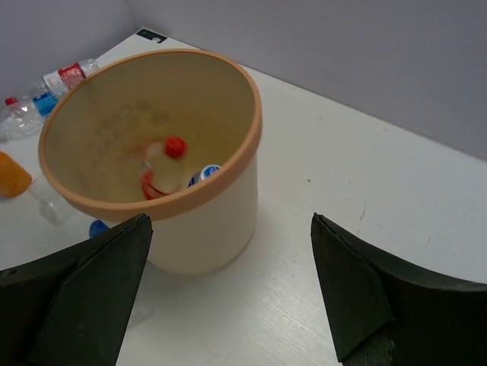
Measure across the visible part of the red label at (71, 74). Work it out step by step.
Physical size ≈ 5.2 cm
Endpoints: (62, 80), (81, 69)
Apparent size = √((81 - 62)² + (80 - 69)²) = 22 px
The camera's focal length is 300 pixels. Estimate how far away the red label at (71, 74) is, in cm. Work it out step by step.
Distance = focal length × physical size / apparent size = 300 × 5.2 / 22 = 70.9 cm
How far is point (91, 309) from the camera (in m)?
0.091
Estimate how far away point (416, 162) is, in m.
0.557
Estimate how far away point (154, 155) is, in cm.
49.4
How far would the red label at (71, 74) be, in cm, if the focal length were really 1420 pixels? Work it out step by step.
Distance = focal length × physical size / apparent size = 1420 × 5.2 / 22 = 335.6 cm
